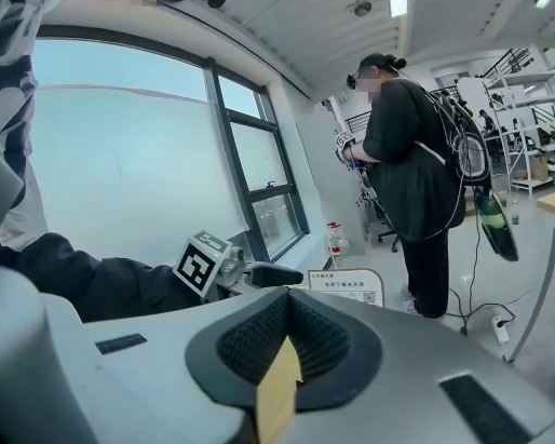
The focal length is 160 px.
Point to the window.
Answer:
[123, 165]

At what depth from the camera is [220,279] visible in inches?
9.47

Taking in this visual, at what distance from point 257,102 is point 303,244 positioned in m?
1.986

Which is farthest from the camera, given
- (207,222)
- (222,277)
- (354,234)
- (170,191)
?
(354,234)

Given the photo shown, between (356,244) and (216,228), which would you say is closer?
(216,228)

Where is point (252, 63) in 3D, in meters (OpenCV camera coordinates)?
(-0.330, -1.817, 1.399)

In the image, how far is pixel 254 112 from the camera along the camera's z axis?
184.1 cm

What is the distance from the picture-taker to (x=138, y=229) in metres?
0.783

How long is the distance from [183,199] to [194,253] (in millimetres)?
972

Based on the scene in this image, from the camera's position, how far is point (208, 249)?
236 mm

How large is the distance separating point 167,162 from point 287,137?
4.849 feet

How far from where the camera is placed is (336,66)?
1950mm

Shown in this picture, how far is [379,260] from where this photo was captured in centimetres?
155.6

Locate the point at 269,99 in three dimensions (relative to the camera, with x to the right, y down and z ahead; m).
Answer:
(-0.137, -1.680, 1.918)

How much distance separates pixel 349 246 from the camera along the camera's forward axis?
184.5 centimetres

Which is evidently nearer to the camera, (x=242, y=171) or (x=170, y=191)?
(x=170, y=191)

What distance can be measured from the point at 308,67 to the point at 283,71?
521 millimetres

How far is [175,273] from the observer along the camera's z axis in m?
0.232
